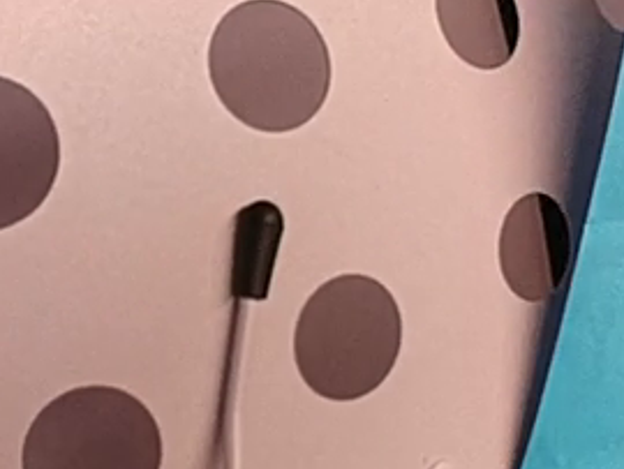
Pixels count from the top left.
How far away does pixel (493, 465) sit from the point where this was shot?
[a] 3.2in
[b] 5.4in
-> [b]
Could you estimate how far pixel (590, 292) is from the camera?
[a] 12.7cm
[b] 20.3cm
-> [a]
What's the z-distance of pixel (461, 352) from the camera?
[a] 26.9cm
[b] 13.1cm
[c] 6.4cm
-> [b]
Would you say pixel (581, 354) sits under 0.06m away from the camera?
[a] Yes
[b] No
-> [b]
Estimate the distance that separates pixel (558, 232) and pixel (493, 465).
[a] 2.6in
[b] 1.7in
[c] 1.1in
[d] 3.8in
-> [b]
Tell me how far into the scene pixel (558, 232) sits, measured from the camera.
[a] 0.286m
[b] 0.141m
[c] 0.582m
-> [b]
